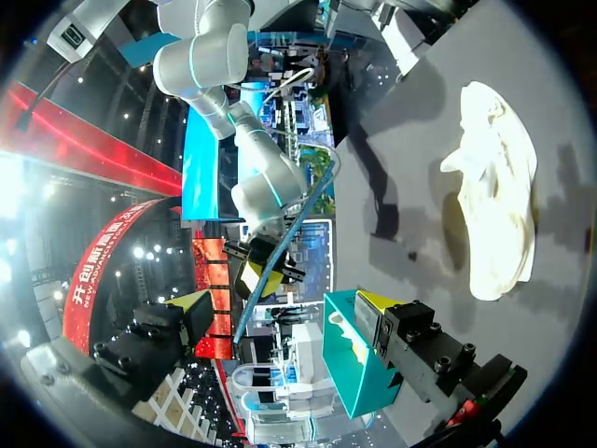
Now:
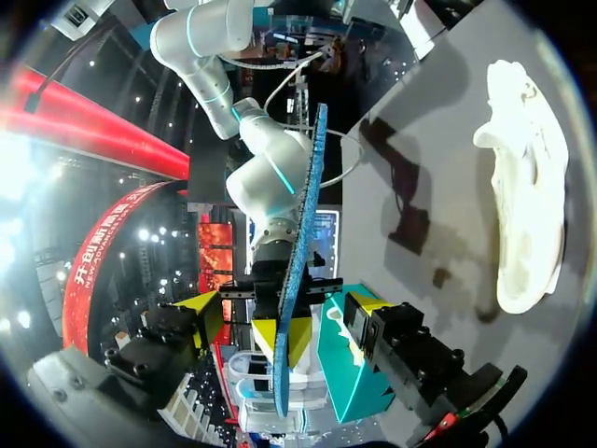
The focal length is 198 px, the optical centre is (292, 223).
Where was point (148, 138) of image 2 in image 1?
[140, 155]
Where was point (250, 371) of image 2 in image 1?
[254, 384]
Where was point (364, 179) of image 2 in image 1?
[354, 190]
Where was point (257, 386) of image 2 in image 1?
[262, 398]
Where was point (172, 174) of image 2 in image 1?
[164, 191]
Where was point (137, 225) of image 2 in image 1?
[132, 243]
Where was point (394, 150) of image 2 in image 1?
[380, 162]
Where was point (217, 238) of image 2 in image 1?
[212, 253]
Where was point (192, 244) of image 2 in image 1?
[187, 260]
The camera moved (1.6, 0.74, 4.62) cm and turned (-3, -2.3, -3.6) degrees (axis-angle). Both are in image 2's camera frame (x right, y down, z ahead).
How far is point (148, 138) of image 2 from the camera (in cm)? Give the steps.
In image 1: (140, 155)
Lens distortion: too large to triangulate
Depth by eye ≈ 300.2 cm
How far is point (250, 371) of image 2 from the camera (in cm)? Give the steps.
In image 1: (254, 384)
Lens distortion: too large to triangulate
Depth by eye ≈ 447.5 cm
